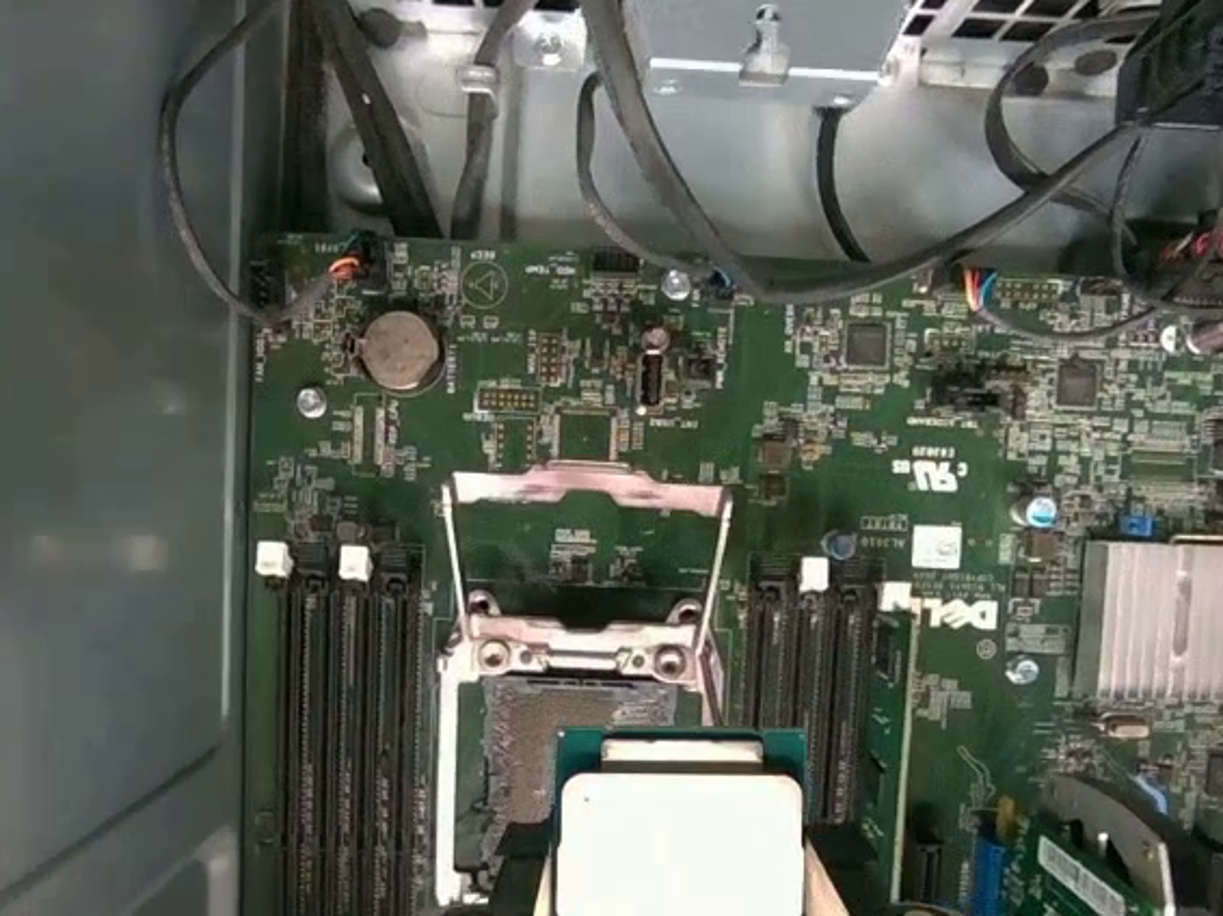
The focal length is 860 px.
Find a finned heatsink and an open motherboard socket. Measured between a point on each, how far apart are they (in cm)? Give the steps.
Finned heatsink: at (1167, 616), depth ≈ 22.6 cm
Open motherboard socket: at (526, 742), depth ≈ 23.1 cm
Difference in the image plane ≈ 17.5 cm
Depth difference = 23.1 - 22.6 = 0.5 cm
Total distance = sqrt(difference in the image plane^2 + depth difference^2) = sqrt(17.5^2 + 0.5^2) = 17.5 cm
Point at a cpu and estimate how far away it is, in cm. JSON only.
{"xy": [679, 884], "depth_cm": 14.3}
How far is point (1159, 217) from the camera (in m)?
0.24
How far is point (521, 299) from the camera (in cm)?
22.7
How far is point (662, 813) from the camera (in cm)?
14.3
